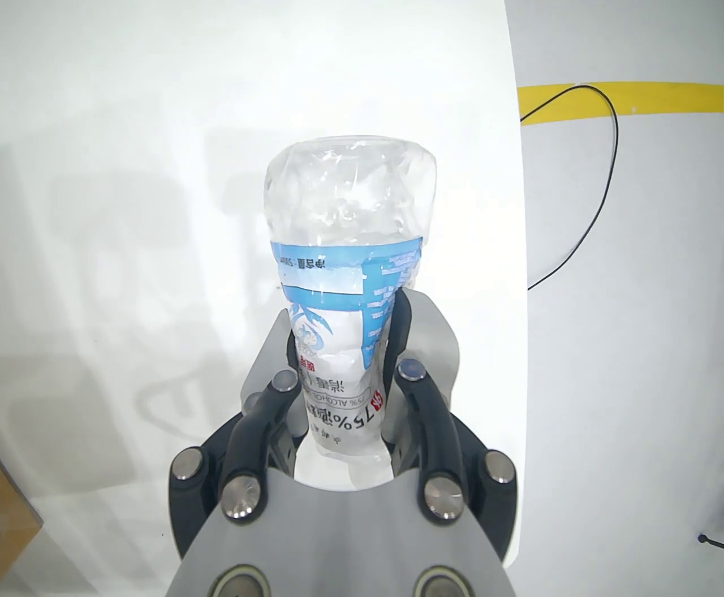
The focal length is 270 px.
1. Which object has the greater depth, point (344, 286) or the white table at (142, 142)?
white table at (142, 142)
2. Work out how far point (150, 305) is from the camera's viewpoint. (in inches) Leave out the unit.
6.2
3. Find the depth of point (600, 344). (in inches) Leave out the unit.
37.2
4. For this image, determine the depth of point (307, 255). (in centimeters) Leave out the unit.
8.5
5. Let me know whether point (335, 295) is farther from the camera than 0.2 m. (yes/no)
no
